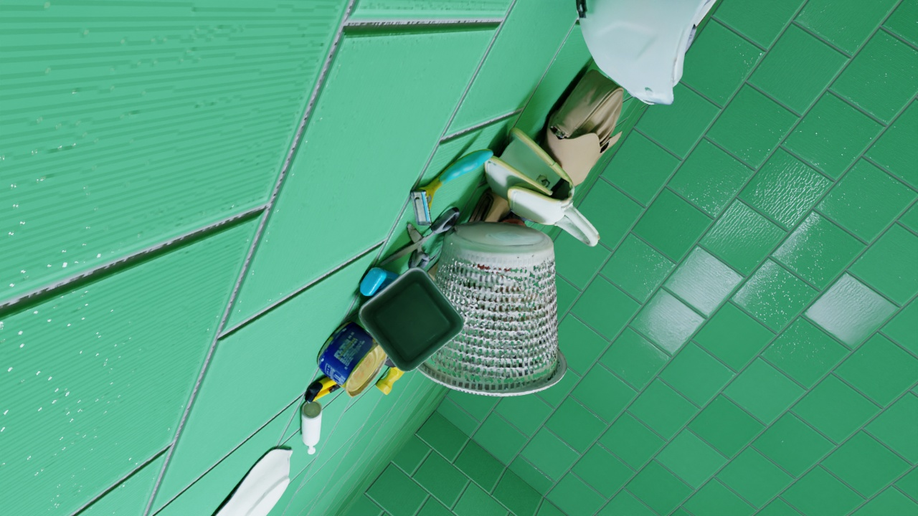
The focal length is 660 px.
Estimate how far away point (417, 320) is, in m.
0.722
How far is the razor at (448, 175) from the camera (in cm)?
70.2
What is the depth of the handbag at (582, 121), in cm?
107.6
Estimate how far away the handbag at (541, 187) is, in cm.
87.0
